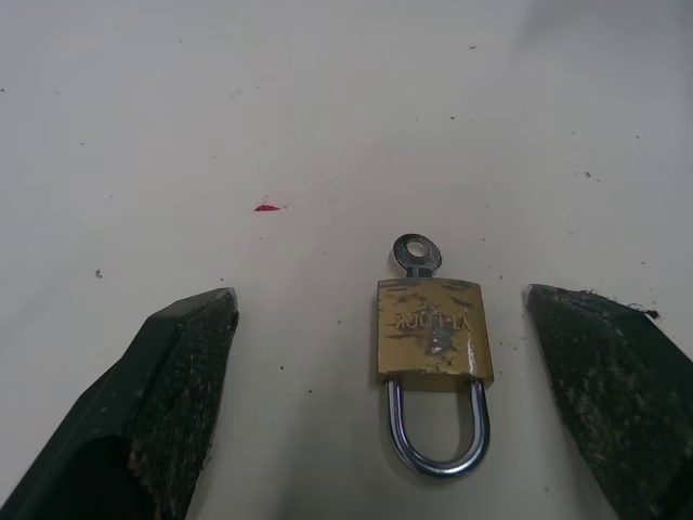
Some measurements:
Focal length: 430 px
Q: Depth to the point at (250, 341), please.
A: roughly 4 in
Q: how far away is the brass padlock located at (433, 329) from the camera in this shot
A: roughly 4 in
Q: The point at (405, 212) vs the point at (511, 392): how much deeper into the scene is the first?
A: roughly 1 in
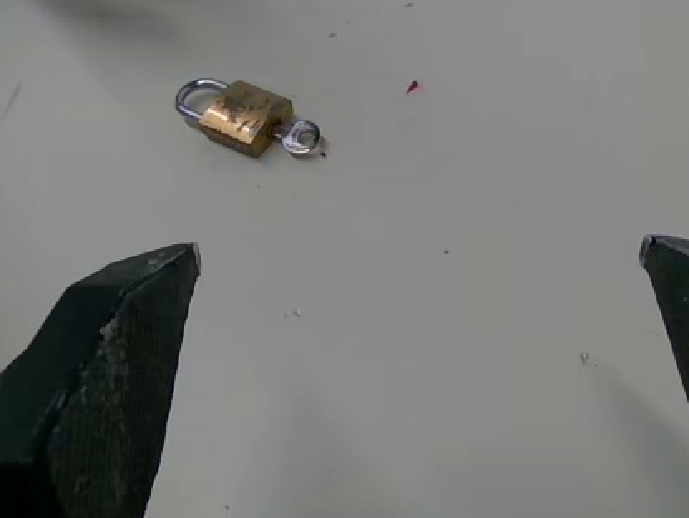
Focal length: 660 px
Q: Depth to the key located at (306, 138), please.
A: roughly 8 in
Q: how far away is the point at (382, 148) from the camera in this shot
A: roughly 8 in
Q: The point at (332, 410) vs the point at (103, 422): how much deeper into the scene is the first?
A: roughly 3 in
